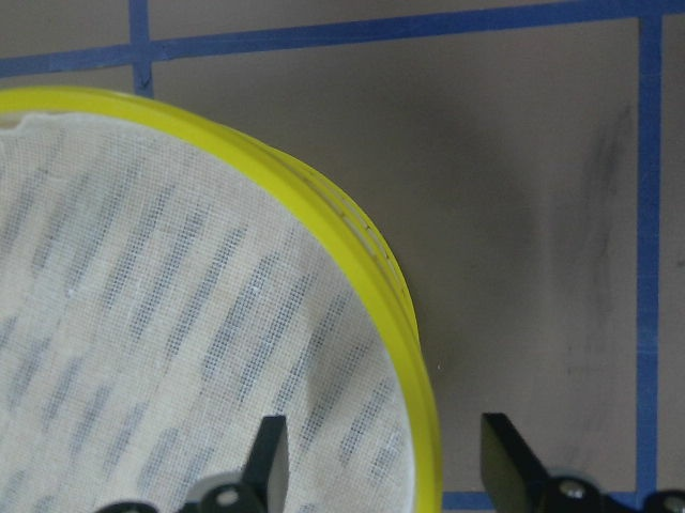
Input: Could you estimate how far the spot at pixel [648, 115] is from the camera? I need it in cm. Reply in plain English.
Output: Looks like 23 cm.
Input: At what distance from the camera does the spot at pixel [211, 142] appear? I need it in cm. Reply in plain English.
Output: 13 cm or so.
Input: is the spot at pixel [155, 436] further away than 22 cm from cam
True or false?
Output: false
Input: So how far away from us is the spot at pixel [545, 98] in this picture? I need it in cm. Reply in plain English.
Output: Roughly 23 cm.
Input: Give me the range from the camera to the spot at pixel [19, 230]. I need it in cm. Reply in plain English.
Output: About 17 cm.
Input: Could you check if the spot at pixel [189, 36] is closer to the camera than 10 cm? True or false?
Output: false
Input: I'm wondering how far the spot at pixel [189, 36] is from the spot at pixel [545, 98]. I need it in cm. Reply in plain English.
Output: The distance is about 17 cm.
